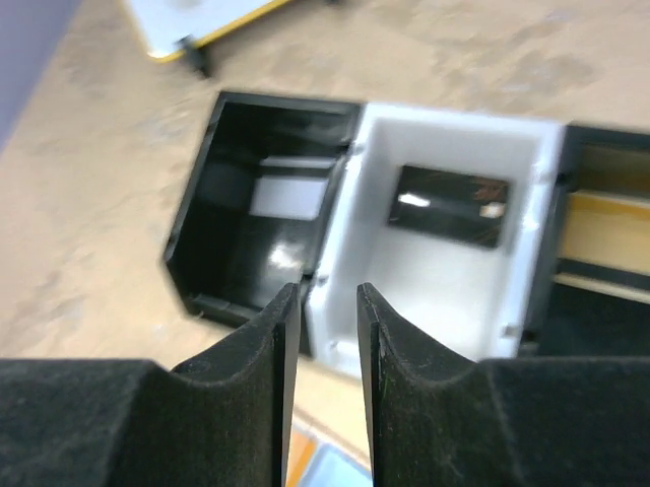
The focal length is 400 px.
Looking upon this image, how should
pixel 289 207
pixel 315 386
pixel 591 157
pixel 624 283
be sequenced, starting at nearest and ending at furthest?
pixel 591 157, pixel 624 283, pixel 315 386, pixel 289 207

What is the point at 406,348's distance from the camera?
8.5cm

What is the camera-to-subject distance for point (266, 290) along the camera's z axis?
13.54 inches

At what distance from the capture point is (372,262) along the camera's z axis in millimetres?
319

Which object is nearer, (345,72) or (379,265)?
(379,265)

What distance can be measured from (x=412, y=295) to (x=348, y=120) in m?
0.137

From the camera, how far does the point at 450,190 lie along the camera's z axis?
1.010 ft

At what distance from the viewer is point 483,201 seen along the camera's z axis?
0.979 feet

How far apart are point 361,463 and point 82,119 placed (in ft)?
1.551

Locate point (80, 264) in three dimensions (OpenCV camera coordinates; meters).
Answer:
(-0.265, 0.016, 0.417)

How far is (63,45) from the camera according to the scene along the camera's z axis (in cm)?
50.1

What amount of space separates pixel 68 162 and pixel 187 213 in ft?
0.878

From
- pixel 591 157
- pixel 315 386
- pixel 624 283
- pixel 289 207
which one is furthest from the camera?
pixel 289 207

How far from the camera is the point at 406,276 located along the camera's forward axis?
308 millimetres

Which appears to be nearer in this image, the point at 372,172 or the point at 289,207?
the point at 372,172

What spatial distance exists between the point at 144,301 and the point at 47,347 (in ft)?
0.424

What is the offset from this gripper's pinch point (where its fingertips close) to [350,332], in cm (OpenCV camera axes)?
(1.6, 4.8, 15.7)

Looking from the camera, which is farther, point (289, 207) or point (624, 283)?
point (289, 207)

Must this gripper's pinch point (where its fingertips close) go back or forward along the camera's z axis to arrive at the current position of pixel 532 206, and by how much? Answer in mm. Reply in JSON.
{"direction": "forward", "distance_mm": 70}

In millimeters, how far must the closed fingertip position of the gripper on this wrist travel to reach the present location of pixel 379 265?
171

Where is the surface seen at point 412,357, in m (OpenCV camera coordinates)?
(0.016, 0.022, 0.080)

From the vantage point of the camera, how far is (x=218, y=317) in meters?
0.308

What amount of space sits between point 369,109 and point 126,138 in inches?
11.98

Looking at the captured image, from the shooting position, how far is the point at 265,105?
11.42 inches

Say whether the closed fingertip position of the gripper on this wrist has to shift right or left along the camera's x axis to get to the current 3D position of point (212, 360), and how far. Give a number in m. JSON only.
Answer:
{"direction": "left", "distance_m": 0.022}

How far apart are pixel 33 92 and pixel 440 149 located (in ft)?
1.720

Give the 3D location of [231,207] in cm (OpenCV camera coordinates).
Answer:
(-8.5, -3.5, 33.5)
